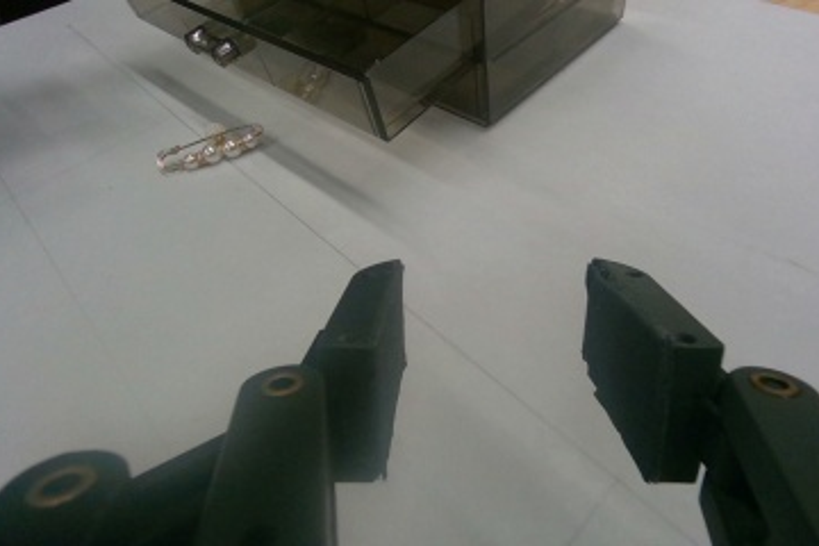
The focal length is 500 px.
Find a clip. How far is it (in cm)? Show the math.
Position in the image: (226, 142)
Edges: (158, 161), (263, 130)
Span in pixels = sqrt((263 - 158)**2 + (161 - 130)**2) = 109 px
Actual span ~ 5.7 cm
Distance = focal length * actual span / span in pixels = 500 * 5.7 / 109 = 26.1 cm
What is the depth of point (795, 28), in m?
0.28
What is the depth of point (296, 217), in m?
0.23
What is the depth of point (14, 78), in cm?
33.5
